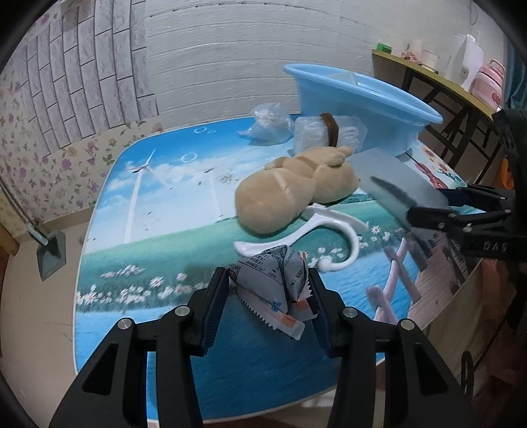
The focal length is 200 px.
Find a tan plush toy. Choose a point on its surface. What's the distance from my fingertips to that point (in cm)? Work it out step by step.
Where the fingertips would meet: pixel (264, 272), depth ≈ 13.1 cm
Tan plush toy: pixel (271, 197), depth ≈ 13.4 cm
Forward = object depth − fingertip depth = 13.4 − 13.1 = 0.3 cm
Right of the fingertips ≈ 0.5 cm
Down from the fingertips ≈ -5.0 cm
Total distance = √(forward² + right² + down²) = √(0.3² + 0.5² + (-5.0)²) = 5.0 cm
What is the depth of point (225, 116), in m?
0.70
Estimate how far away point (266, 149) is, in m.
0.24
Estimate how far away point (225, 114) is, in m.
0.70
